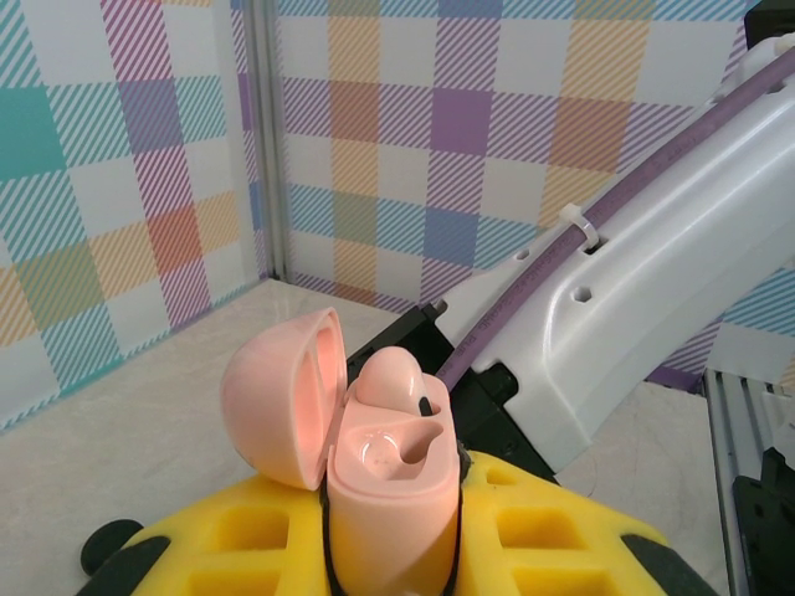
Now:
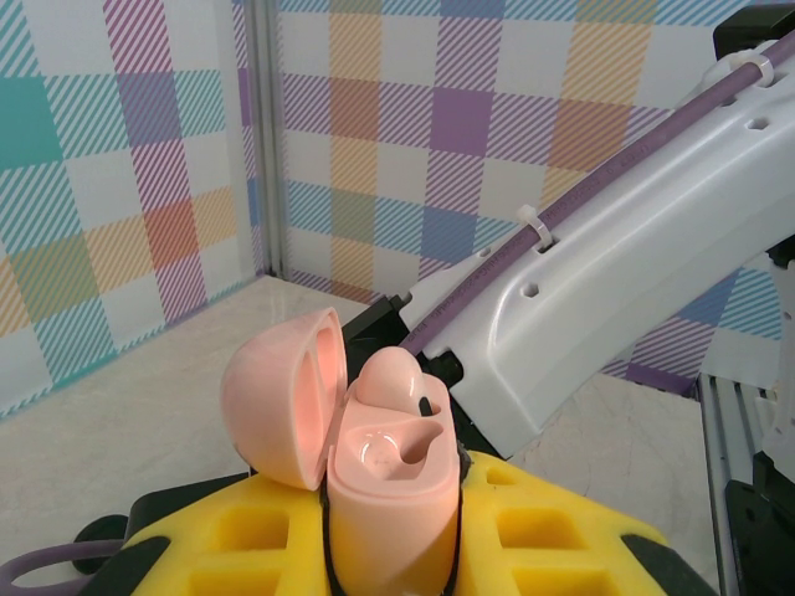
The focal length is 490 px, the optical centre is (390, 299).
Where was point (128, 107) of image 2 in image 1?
[130, 115]
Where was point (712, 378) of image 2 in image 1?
[718, 373]
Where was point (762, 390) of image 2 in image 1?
[768, 385]
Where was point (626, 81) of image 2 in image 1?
[625, 77]
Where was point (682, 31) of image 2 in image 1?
[680, 26]
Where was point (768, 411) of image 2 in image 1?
[775, 406]
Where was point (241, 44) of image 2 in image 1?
[241, 49]
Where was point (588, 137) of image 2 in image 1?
[588, 134]
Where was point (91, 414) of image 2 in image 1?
[98, 419]
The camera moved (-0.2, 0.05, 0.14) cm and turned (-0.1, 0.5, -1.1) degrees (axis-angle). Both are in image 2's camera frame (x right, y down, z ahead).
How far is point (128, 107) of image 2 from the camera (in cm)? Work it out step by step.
In image 1: (130, 115)
Lens distortion: small
Without the rotation = (130, 115) rotated by (0.1, -0.5, 1.1) degrees = (128, 108)
Shift in y = 108 − 107 = 1 px, too small to triangulate
Estimated depth ≈ 61.8 cm
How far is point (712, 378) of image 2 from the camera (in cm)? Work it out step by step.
In image 1: (718, 373)
Lens distortion: small
Without the rotation = (718, 373) rotated by (0.1, -0.5, 1.1) degrees = (710, 378)
Shift in x = 710 − 712 = -2 px, too small to triangulate
Estimated depth ≈ 67.8 cm
